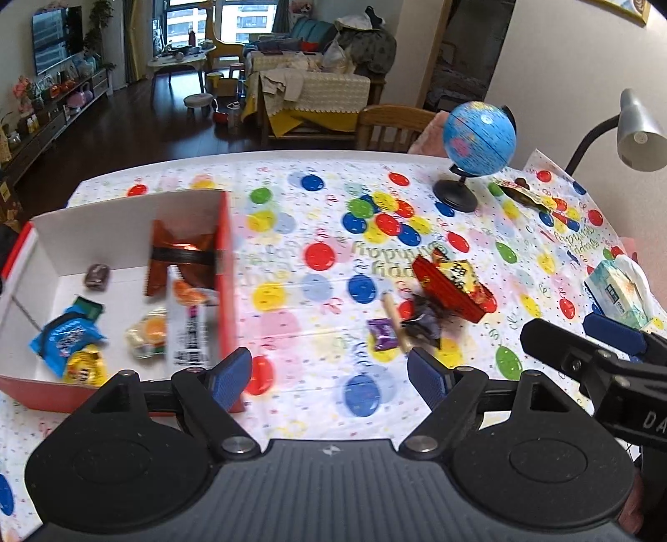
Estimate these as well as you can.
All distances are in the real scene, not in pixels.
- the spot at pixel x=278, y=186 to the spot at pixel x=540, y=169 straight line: 67.7 cm
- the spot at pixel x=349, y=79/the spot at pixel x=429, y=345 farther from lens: the spot at pixel x=349, y=79
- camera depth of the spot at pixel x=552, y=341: 10.8 cm
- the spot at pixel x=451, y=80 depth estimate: 286.9 cm
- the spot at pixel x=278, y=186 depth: 51.0 cm
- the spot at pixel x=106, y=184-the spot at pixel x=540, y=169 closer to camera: the spot at pixel x=106, y=184
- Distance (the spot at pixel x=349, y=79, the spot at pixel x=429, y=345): 187.3 cm
